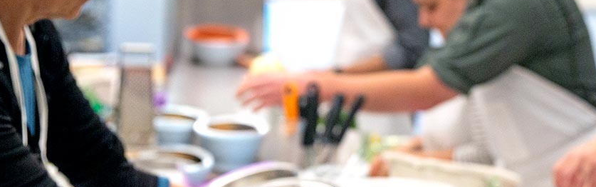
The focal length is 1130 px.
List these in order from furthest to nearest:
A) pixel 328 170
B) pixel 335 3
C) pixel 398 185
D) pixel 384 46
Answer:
pixel 335 3
pixel 384 46
pixel 328 170
pixel 398 185

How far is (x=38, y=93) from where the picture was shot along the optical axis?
5.66 ft

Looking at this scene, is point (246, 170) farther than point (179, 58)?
No

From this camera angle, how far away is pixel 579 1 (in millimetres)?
6802

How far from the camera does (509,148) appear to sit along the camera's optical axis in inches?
126

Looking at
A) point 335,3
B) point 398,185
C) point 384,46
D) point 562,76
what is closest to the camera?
point 398,185

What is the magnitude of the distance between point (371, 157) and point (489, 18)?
1.61ft

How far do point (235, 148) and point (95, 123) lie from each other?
1.14 metres

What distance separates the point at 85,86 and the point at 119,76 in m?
0.62

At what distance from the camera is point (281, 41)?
6718 mm

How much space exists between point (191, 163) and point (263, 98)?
361 millimetres

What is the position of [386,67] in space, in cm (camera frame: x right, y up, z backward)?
(35, 10, -451)

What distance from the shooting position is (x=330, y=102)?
3.30 metres

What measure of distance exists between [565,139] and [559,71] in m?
0.20

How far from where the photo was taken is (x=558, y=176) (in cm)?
226

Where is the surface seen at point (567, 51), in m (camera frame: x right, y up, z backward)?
(0.75, 0.12, -3.11)

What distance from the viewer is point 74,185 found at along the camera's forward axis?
194cm

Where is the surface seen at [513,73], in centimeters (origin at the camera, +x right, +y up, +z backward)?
(60, 6, -313)

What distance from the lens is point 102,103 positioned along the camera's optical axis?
149 inches

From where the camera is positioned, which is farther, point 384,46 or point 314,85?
point 384,46

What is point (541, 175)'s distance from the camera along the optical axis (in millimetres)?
3141

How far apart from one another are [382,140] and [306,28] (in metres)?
3.39

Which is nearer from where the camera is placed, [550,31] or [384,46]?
[550,31]
